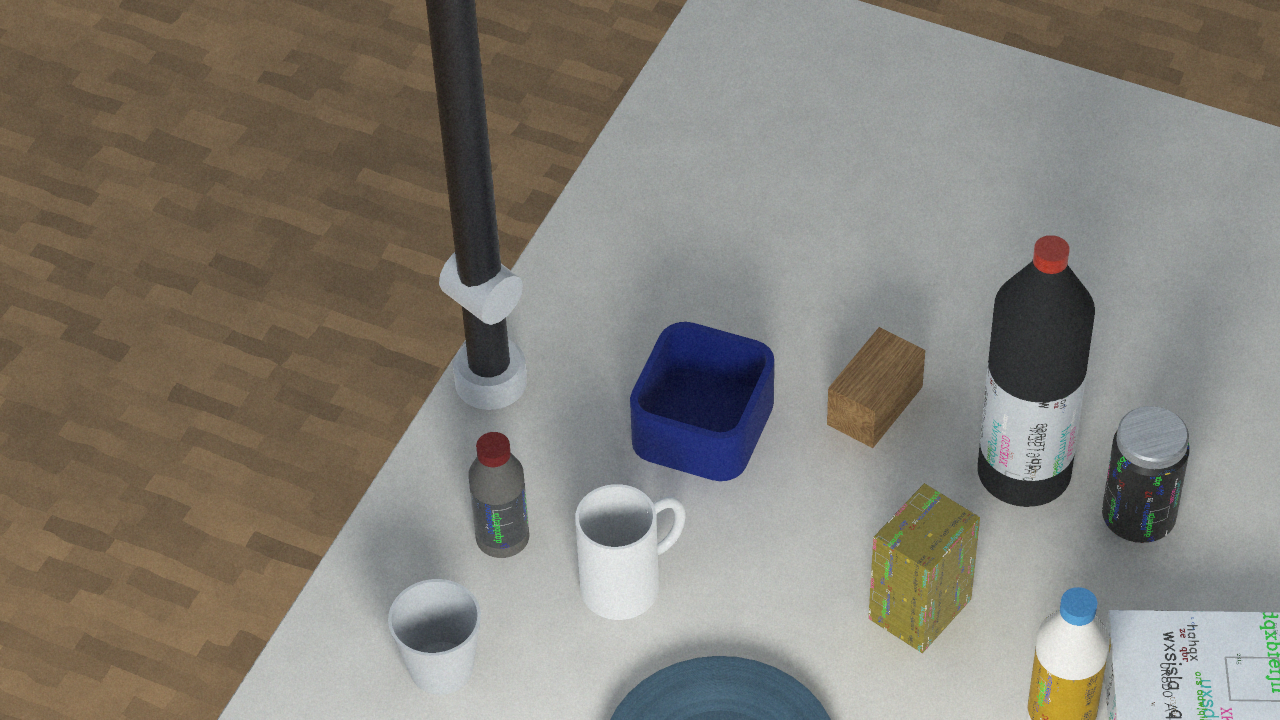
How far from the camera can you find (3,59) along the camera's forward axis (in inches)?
161.62

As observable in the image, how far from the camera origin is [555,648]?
2.633 m

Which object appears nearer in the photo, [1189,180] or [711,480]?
[711,480]

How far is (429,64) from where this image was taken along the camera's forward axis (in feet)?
13.376

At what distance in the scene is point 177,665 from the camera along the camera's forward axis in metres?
3.452

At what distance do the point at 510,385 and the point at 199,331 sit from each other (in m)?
1.088

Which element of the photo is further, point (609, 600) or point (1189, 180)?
point (1189, 180)

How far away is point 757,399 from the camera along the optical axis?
2725 mm

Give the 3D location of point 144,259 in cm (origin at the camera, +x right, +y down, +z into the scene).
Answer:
(-65.2, -13.2, 386.0)

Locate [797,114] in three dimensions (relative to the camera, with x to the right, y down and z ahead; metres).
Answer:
(0.164, -0.255, 3.047)

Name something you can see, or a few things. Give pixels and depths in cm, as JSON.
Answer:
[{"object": "jar", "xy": [1146, 474], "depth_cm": 260.6}, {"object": "block", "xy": [875, 387], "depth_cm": 274.2}]

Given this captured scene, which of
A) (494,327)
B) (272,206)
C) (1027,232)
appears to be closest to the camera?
(494,327)

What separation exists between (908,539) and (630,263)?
0.516 meters

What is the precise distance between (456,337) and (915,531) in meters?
1.314

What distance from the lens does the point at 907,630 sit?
2.610 meters

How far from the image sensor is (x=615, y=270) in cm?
291.7

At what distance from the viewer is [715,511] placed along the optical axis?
2.725 metres

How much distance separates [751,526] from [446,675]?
0.330 meters
